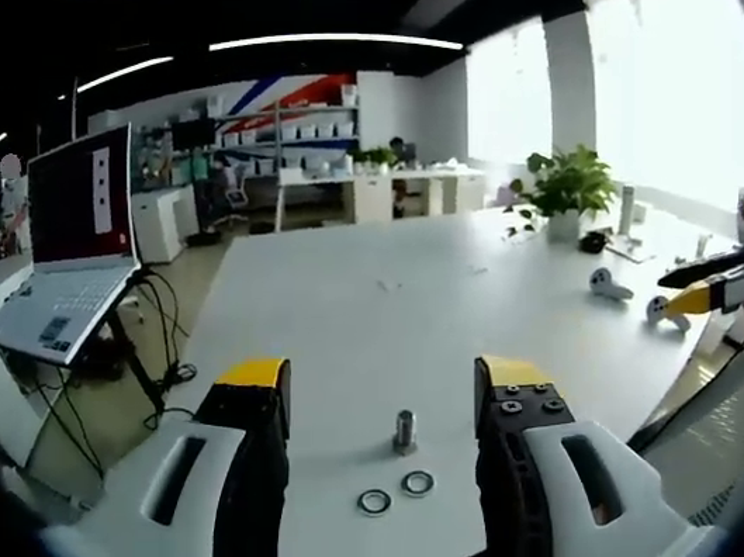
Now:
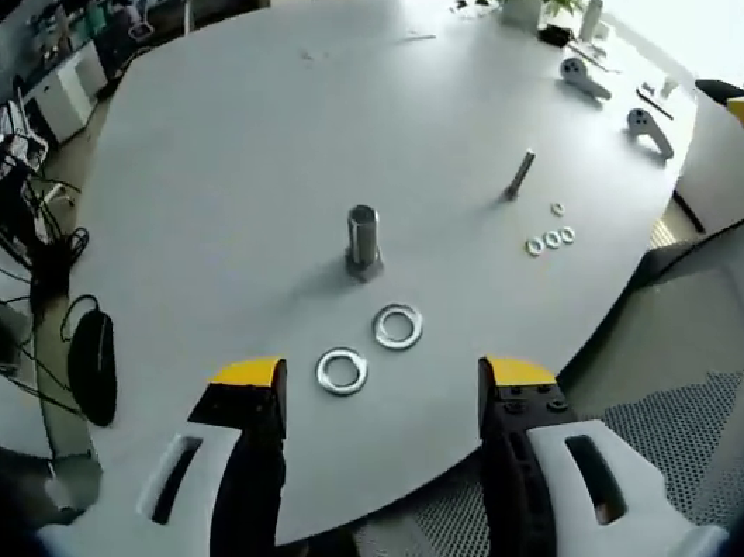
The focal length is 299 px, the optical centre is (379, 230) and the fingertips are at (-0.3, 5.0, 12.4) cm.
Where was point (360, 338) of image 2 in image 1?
[393, 487]
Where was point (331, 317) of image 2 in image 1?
[376, 472]
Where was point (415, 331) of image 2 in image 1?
[432, 487]
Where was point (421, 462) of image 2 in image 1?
out of view
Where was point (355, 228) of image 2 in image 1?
[401, 423]
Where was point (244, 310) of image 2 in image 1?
[318, 457]
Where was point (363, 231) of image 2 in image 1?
[405, 425]
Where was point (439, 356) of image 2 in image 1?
[446, 504]
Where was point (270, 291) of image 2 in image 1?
[335, 452]
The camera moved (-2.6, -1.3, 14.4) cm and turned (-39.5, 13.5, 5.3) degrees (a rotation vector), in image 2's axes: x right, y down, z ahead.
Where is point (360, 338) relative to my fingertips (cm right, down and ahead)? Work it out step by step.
Same point in image 1: (393, 487)
Lens distortion: too large to triangulate
Depth by eye ≈ 20.7 cm
Right of the camera ≈ -1.3 cm
Down from the camera ≈ 7.8 cm
Offset = (right, down, depth) - fingertips = (-1.3, 7.8, 20.7) - (-0.3, 5.0, 12.4) = (-1.0, 2.8, 8.3) cm
Between the fingers? no
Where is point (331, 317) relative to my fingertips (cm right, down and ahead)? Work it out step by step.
Same point in image 1: (376, 472)
Lens distortion: too large to triangulate
Depth by eye ≈ 21.5 cm
Right of the camera ≈ -3.6 cm
Down from the camera ≈ 6.5 cm
Offset = (right, down, depth) - fingertips = (-3.6, 6.5, 21.5) - (-0.3, 5.0, 12.4) = (-3.3, 1.5, 9.1) cm
Between the fingers? no
